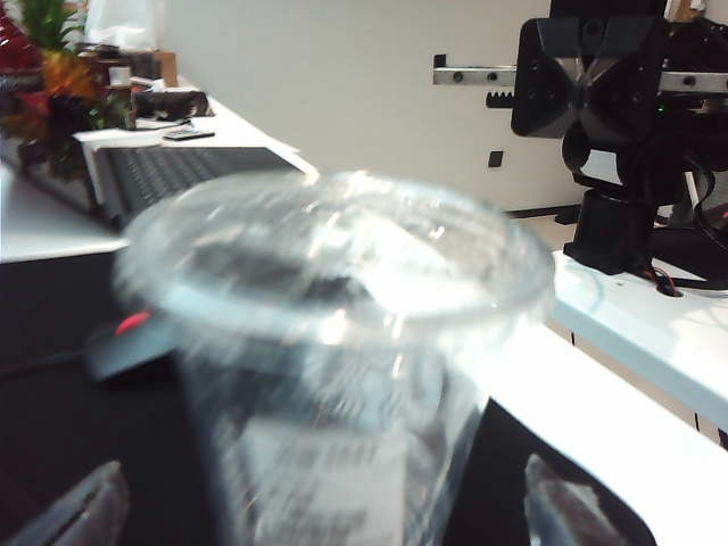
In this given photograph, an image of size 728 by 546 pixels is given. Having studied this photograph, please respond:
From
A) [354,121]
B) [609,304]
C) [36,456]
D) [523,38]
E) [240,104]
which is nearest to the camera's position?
[36,456]

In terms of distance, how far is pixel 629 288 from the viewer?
0.415m

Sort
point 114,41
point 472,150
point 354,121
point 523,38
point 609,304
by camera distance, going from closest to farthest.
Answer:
point 523,38 < point 609,304 < point 114,41 < point 354,121 < point 472,150

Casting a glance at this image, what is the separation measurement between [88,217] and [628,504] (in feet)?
1.516

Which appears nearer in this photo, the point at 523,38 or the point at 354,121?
the point at 523,38

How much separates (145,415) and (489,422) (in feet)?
0.519

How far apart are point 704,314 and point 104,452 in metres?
0.395

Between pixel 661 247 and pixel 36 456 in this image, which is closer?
pixel 36 456

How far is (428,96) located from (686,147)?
85.61 inches

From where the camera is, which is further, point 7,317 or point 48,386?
point 7,317

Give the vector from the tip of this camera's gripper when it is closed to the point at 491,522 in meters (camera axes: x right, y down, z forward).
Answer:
(0.053, 0.054, 0.097)

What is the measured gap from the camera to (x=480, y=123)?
8.631 ft

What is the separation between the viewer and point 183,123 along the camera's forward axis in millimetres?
911

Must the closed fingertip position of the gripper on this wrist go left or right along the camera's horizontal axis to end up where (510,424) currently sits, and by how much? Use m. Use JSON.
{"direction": "right", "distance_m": 0.074}

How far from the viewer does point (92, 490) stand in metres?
0.087

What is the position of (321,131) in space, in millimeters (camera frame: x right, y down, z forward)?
(-226, -619, 2235)

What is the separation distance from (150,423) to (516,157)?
2876 millimetres

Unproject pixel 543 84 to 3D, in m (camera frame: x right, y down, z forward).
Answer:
(0.088, -0.098, 0.269)

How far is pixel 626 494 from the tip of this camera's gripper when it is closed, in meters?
0.174

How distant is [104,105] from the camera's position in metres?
0.743

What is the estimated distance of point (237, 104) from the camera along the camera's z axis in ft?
6.607

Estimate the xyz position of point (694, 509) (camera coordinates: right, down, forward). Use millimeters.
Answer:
(131, 96, 211)

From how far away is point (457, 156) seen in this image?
8.740 feet

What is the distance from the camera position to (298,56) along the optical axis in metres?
2.043

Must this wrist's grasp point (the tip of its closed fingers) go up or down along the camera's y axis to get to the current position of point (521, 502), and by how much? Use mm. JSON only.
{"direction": "down", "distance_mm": 52}

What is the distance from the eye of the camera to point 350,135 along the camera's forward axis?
2.312 metres

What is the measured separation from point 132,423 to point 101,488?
0.499 feet
